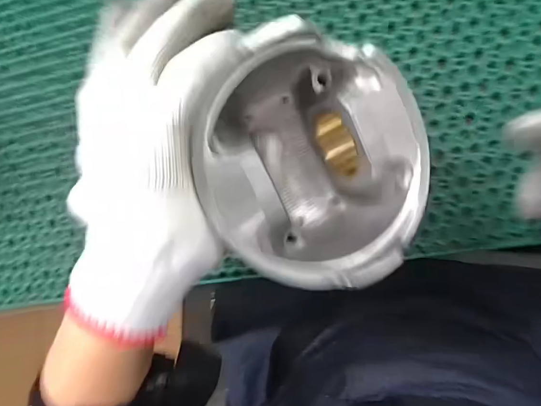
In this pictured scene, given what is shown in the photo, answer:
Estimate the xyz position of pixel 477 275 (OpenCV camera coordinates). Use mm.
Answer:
(232, 82, 413)

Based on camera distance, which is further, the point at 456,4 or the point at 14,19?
the point at 14,19

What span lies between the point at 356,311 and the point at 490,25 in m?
0.34

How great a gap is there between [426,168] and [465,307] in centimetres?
30.3

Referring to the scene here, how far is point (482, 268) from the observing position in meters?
0.41

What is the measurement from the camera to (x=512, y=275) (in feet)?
1.26

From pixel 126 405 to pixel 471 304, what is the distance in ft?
1.20

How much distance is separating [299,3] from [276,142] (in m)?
0.14

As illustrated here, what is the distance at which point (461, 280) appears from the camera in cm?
42.4

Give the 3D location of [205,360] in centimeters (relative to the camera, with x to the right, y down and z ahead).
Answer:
(-4.2, 10.3, 24.8)

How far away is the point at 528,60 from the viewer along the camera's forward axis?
0.25m

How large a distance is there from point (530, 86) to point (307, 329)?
314 millimetres

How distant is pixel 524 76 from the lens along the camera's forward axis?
249mm

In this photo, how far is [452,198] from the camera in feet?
0.84

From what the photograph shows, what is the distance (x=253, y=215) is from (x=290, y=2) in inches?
7.43

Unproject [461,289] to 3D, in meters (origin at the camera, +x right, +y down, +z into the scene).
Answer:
(0.219, 0.099, 0.423)

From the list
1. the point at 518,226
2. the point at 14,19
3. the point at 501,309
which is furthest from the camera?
the point at 501,309

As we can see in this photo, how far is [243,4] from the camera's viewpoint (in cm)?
29.2

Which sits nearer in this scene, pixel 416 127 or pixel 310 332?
pixel 416 127

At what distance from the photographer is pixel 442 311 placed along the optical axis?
0.43m

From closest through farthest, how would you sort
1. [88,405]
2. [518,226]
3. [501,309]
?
[88,405] → [518,226] → [501,309]

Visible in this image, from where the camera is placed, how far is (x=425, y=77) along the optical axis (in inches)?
10.33

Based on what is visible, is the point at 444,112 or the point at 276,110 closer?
the point at 276,110
